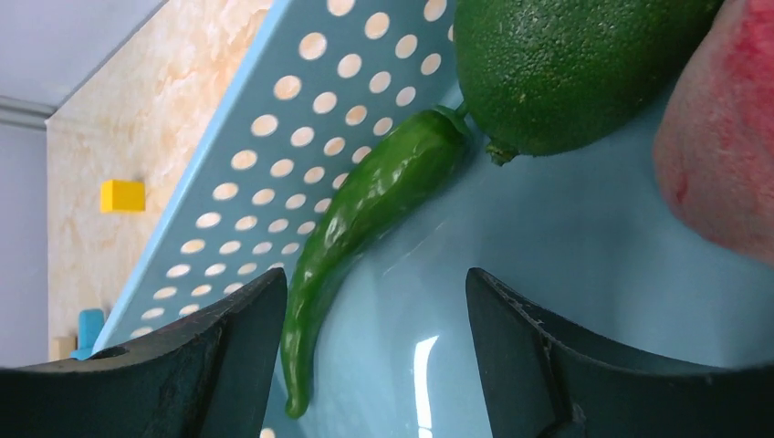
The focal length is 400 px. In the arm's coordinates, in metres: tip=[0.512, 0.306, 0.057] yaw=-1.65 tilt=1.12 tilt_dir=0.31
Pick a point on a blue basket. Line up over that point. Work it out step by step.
Blue basket: pixel (559, 221)
Spot straight below the gripper: (416, 274)
Gap right in the image ≈ 0.060 m
Gap up in the image ≈ 0.020 m
Image right, in the arm's axes = (cos(yaw), sin(yaw)) = (cos(-1.65), sin(-1.65)) = (-0.079, -0.997)
Image up, in the arm's axes = (-sin(yaw), cos(yaw)) = (0.997, -0.079)
Move = gap right · image right + gap up · image up = 0.060 · (-0.079, -0.997) + 0.020 · (0.997, -0.079) = (0.015, -0.061) m
Goal = tip + move = (0.512, 0.306) + (0.015, -0.061) = (0.527, 0.245) m
Distance to move = √(0.015² + (-0.061)²) = 0.063 m
Lined up before moving (within 0.02 m)? 0.063 ≥ 0.02, so no
